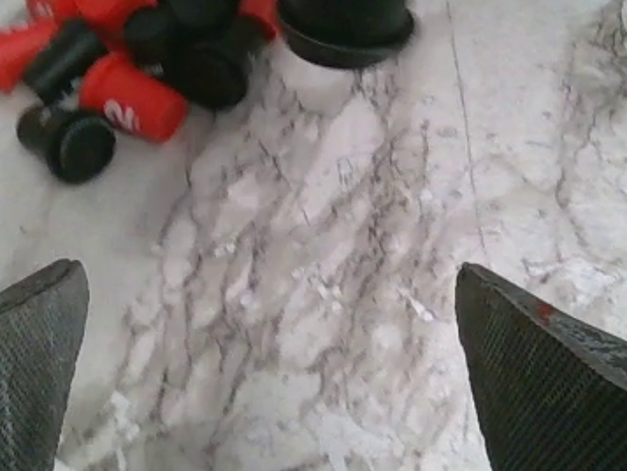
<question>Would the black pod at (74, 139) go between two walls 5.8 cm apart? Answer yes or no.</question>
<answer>yes</answer>
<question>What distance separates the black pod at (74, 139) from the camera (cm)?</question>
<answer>Maybe 30.8 cm.</answer>
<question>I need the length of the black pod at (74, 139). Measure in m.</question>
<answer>around 0.043 m</answer>
